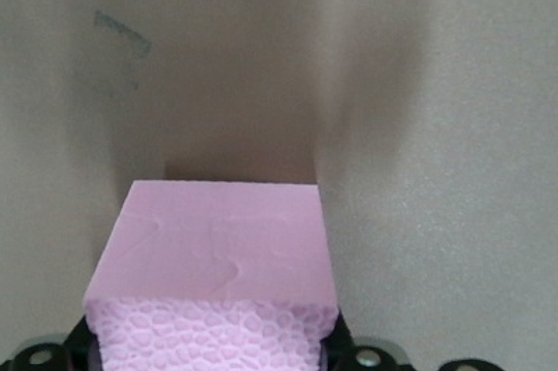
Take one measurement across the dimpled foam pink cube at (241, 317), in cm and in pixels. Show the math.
Actual span ≈ 5.7 cm
Opposite edges: (87, 317), (335, 317)
Apparent span = 335 - 87 = 248 px
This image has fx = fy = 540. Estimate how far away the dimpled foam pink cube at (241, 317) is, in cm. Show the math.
Depth = focal length × actual span / apparent span = 540 × 5.7 / 248 = 12.4 cm
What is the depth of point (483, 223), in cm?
17.1
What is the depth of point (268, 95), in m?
0.168
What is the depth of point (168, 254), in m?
0.136
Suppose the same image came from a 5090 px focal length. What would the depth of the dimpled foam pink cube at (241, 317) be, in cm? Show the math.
Depth = focal length × actual span / apparent span = 5090 × 5.7 / 248 = 117.0 cm
